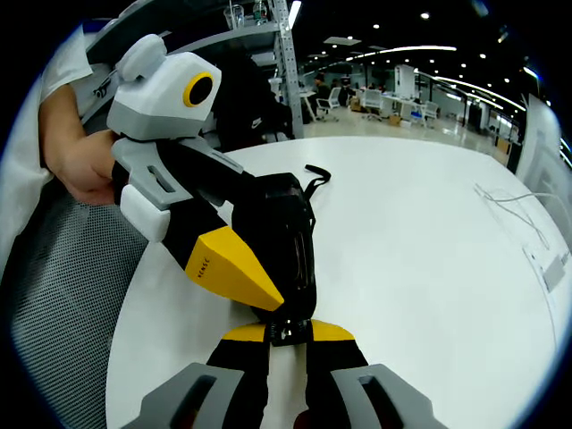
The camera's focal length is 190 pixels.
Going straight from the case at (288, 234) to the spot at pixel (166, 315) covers 0.14 m.
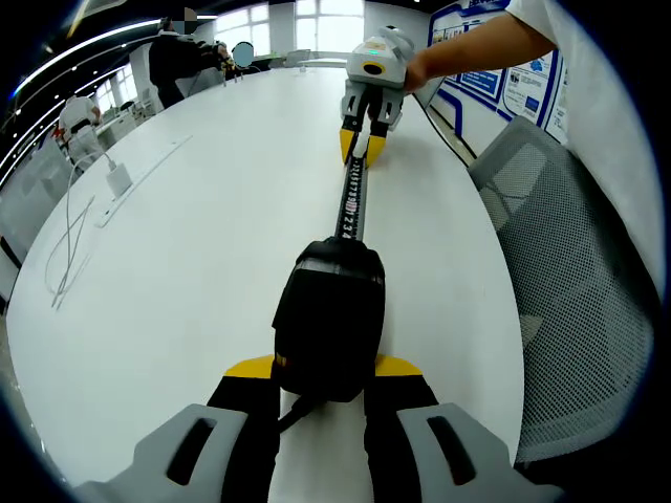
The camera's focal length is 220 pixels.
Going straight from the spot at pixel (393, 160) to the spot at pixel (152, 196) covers 0.39 m.
